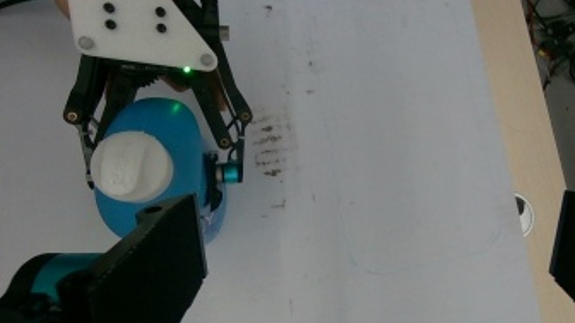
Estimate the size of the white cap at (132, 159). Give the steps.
Real size ≈ 3.2 cm
Endpoints: (132, 130), (132, 202)
Size in the image = 202 − 130 = 72 px
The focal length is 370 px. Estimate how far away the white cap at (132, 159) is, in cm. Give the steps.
Depth = focal length × real size / size in the image = 370 × 3.2 / 72 = 16.4 cm
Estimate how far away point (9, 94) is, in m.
0.331
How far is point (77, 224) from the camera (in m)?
0.326
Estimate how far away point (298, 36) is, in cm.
39.9
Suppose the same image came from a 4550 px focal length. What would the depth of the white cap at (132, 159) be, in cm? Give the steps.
Depth = focal length × real size / size in the image = 4550 × 3.2 / 72 = 202.2 cm
